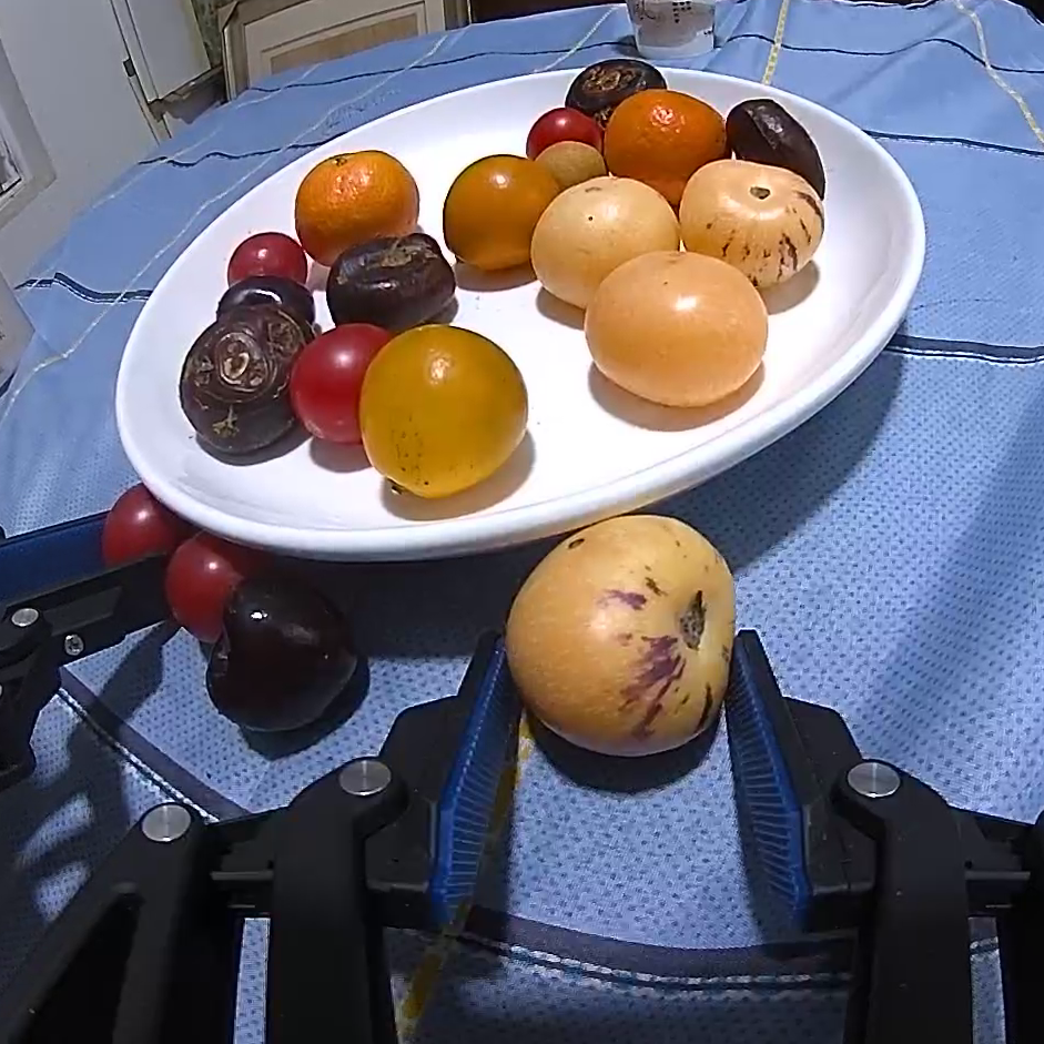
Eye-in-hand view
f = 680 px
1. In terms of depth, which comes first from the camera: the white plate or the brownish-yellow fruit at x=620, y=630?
brownish-yellow fruit
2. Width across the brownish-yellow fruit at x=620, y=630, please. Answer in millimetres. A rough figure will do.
37
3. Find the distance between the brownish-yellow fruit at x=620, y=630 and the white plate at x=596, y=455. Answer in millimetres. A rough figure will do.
65
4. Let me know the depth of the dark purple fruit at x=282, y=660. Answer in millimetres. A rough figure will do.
115
